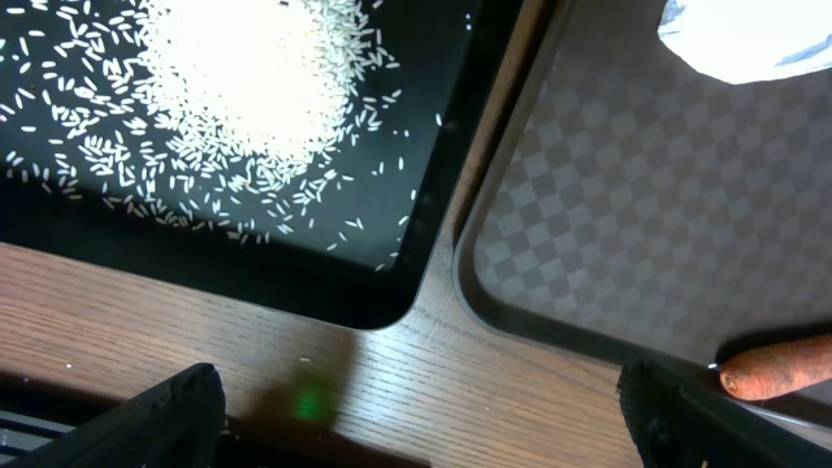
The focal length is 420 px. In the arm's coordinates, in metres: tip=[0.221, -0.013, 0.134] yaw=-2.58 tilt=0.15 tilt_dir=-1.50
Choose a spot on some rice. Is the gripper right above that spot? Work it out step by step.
Rice: at (234, 90)
Going straight down, the gripper lands at: (398, 214)
Gap right in the image ≈ -0.079 m
Gap up in the image ≈ 0.064 m
Image right, in the arm's axes = (cos(yaw), sin(yaw)) = (cos(-2.58), sin(-2.58)) = (-0.846, -0.533)
Image up, in the arm's axes = (-sin(yaw), cos(yaw)) = (0.533, -0.846)
Move = gap right · image right + gap up · image up = -0.079 · (-0.846, -0.533) + 0.064 · (0.533, -0.846) = (0.101, -0.012) m
Target = tip + move = (0.221, -0.013) + (0.101, -0.012) = (0.322, -0.025) m
Length of the move = √(0.101² + (-0.012)²) = 0.102 m
Lined up (within 0.02 m)? 0.102 ≥ 0.02, so no
